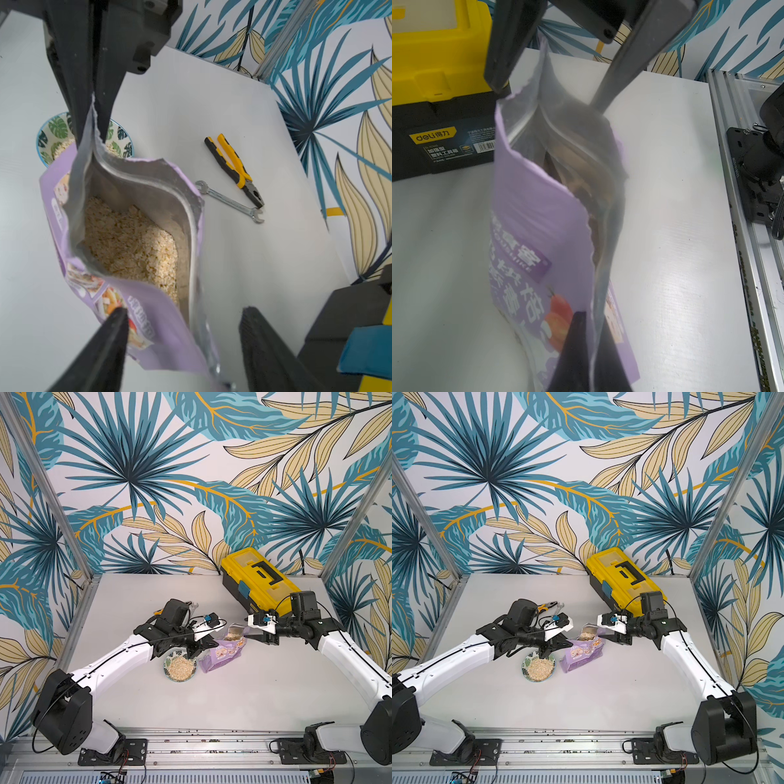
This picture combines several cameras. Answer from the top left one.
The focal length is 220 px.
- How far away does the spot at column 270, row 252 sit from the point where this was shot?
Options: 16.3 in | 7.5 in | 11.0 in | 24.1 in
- 16.3 in
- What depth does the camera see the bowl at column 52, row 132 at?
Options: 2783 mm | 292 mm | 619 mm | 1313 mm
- 292 mm
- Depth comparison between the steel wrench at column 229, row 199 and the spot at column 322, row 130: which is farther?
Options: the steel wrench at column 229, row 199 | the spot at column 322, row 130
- the spot at column 322, row 130
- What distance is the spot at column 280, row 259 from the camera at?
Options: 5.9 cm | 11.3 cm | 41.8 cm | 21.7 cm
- 41.8 cm
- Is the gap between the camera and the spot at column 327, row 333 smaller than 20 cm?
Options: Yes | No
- No
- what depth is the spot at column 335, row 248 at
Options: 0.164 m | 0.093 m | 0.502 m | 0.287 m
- 0.502 m
